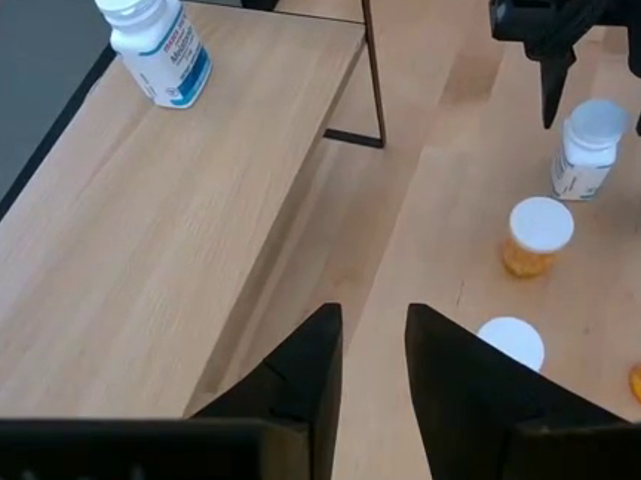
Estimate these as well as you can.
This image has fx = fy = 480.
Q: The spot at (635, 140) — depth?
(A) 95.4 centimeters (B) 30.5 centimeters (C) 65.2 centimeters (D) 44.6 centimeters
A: D
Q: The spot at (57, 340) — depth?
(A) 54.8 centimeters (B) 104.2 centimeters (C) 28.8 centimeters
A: C
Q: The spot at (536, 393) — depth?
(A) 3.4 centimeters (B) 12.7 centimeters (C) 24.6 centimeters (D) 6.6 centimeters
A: D
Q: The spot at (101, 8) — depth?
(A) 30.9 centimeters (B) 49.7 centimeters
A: A
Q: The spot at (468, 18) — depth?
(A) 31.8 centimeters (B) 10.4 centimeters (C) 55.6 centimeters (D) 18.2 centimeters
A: C
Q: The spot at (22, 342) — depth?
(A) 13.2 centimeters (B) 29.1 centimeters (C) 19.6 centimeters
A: B
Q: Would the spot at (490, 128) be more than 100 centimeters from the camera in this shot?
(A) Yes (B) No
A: B
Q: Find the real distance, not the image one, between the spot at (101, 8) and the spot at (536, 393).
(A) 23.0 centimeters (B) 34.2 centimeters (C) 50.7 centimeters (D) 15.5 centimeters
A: B
